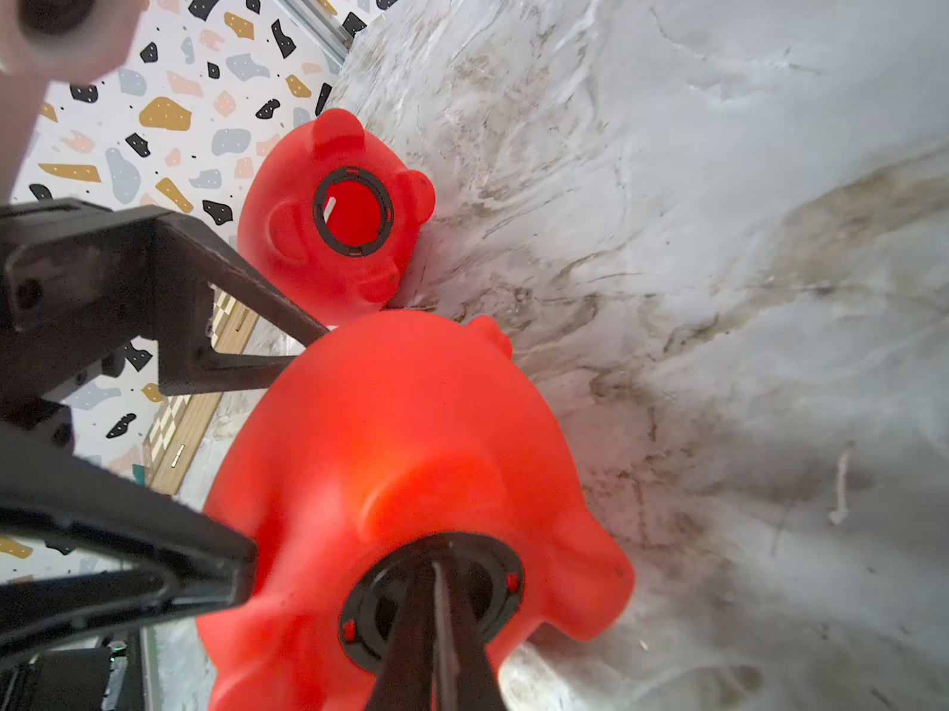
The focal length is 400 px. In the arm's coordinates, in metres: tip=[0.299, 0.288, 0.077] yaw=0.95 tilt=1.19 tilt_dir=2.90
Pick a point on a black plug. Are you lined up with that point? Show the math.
Black plug: pixel (496, 591)
Where the gripper would land, going straight down: (437, 580)
Offset right in the picture: about 0.012 m
Offset up in the picture: about -0.003 m
Picture right, in the arm's axes = (cos(yaw), sin(yaw)) = (cos(0.95), sin(0.95)) = (0.582, 0.813)
Picture up, in the arm's axes = (-sin(yaw), cos(yaw)) = (-0.813, 0.582)
Move = offset right * picture right + offset up * picture up = 0.012 * (0.582, 0.813) + (-0.003) * (-0.813, 0.582) = (0.009, 0.008) m
New position = tip + move = (0.299, 0.288) + (0.009, 0.008) = (0.308, 0.296) m
Distance to move = sqrt(0.009^2 + 0.008^2) = 0.012 m
Lined up (within 0.02 m)? 0.012 < 0.02, so yes
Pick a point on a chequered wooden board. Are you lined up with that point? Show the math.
Chequered wooden board: pixel (193, 425)
Where the gripper would land, going straight down: (437, 580)
Offset right in the picture: about -0.404 m
Offset up in the picture: about 0.165 m
Picture right, in the arm's axes = (cos(yaw), sin(yaw)) = (cos(0.95), sin(0.95)) = (0.582, 0.813)
Picture up, in the arm's axes = (-sin(yaw), cos(yaw)) = (-0.813, 0.582)
Move = offset right * picture right + offset up * picture up = -0.404 * (0.582, 0.813) + 0.165 * (-0.813, 0.582) = (-0.369, -0.232) m
New position = tip + move = (0.299, 0.288) + (-0.369, -0.232) = (-0.070, 0.056) m
Distance to move = sqrt((-0.369)^2 + (-0.232)^2) = 0.436 m
Lined up (within 0.02 m)? 0.436 >= 0.02, so no
